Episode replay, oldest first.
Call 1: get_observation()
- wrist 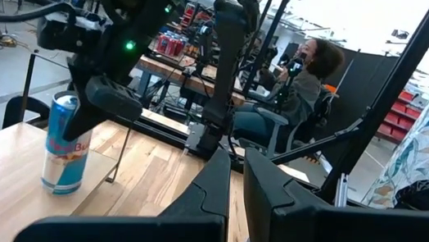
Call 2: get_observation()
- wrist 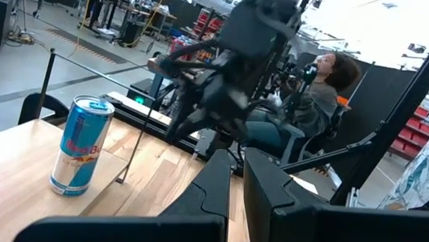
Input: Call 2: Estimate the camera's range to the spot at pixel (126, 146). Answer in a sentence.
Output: In camera coordinates, the spot at pixel (126, 146) has a depth of 64.7 centimetres.
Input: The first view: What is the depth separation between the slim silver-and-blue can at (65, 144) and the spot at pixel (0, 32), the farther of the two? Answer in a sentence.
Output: Compared with the slim silver-and-blue can at (65, 144), the spot at pixel (0, 32) is farther from the lens by 339.6 centimetres.
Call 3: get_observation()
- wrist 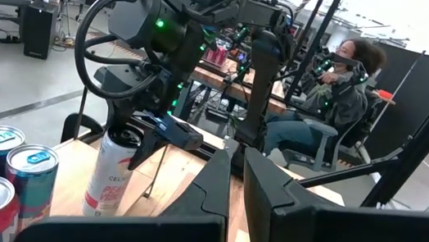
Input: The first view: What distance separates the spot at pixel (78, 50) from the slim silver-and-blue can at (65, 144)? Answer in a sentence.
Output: The vector from the spot at pixel (78, 50) to the slim silver-and-blue can at (65, 144) has a length of 12.5 centimetres.
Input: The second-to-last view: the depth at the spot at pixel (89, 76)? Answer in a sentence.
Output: The spot at pixel (89, 76) sits 359.1 centimetres from the camera.
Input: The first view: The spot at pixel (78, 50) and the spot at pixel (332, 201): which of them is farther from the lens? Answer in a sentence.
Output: Seen from the camera, of the spot at pixel (78, 50) and the spot at pixel (332, 201) the further one is the spot at pixel (332, 201).
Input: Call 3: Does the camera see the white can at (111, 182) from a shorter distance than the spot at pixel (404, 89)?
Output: yep
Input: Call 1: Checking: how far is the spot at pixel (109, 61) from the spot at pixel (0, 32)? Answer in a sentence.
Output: Taking depth into account, the spot at pixel (109, 61) and the spot at pixel (0, 32) are 472.9 centimetres apart.
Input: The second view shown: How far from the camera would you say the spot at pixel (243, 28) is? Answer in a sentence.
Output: The distance between the camera and the spot at pixel (243, 28) comes out to 31.2 centimetres.
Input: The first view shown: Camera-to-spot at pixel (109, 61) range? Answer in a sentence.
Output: Seen from the camera, the spot at pixel (109, 61) lies at a depth of 30.6 centimetres.
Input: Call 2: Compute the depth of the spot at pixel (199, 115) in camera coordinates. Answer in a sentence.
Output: The spot at pixel (199, 115) is at a depth of 39.2 centimetres.
